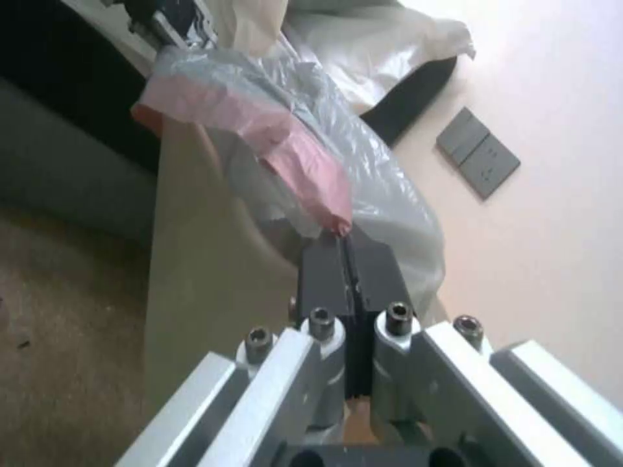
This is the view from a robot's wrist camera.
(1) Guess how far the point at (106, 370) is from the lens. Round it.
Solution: About 60 centimeters.
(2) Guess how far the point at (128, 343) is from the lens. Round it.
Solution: About 67 centimeters.
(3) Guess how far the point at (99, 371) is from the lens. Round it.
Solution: About 59 centimeters.
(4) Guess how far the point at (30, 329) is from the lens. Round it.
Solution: About 54 centimeters.
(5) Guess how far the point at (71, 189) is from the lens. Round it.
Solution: About 65 centimeters.
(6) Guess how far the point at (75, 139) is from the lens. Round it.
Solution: About 60 centimeters.
